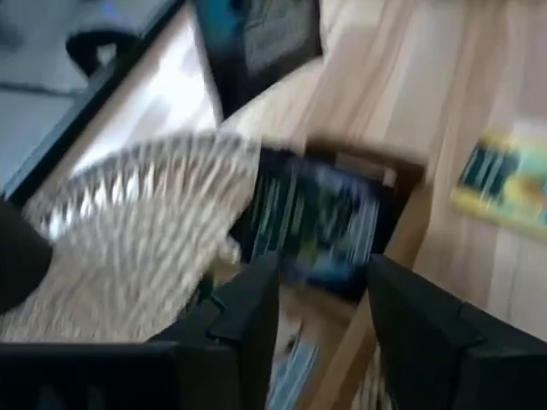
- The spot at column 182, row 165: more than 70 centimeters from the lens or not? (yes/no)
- no
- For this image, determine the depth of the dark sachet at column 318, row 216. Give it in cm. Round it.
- roughly 19 centimeters
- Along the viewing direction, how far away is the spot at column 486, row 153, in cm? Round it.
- roughly 24 centimeters
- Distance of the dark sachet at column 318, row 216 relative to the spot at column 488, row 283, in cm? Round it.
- roughly 11 centimeters
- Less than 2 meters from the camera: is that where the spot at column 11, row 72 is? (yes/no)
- no
